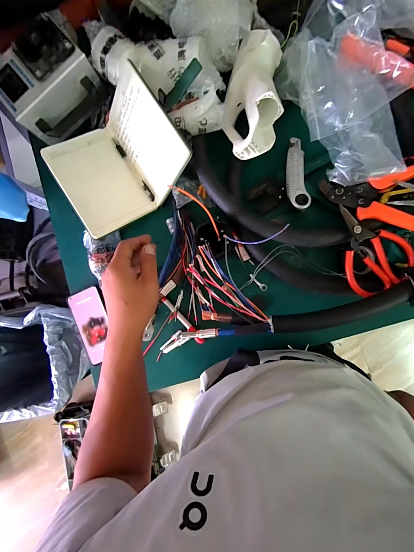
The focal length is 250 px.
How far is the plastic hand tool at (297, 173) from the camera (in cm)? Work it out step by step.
Edges: (291, 137), (303, 210)
Physical size across the view ≈ 14.0 cm
Apparent size = √((303 − 291)² + (210 − 137)²) = 74 px
Depth = focal length × physical size / apparent size = 250 × 14.0 / 74 = 47.3 cm
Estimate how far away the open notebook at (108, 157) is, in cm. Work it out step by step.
Edges: (129, 61), (95, 238)
Physical size across the view ≈ 34.8 cm
Apparent size = √((129 − 95)² + (238 − 61)²) = 180 px
Depth = focal length × physical size / apparent size = 250 × 34.8 / 180 = 48.3 cm
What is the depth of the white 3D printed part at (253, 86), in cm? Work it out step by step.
Edges: (261, 29), (246, 160)
Physical size across the view ≈ 24.3 cm
Apparent size = √((261 − 246)² + (160 − 29)²) = 132 px
Depth = focal length × physical size / apparent size = 250 × 24.3 / 132 = 46.0 cm
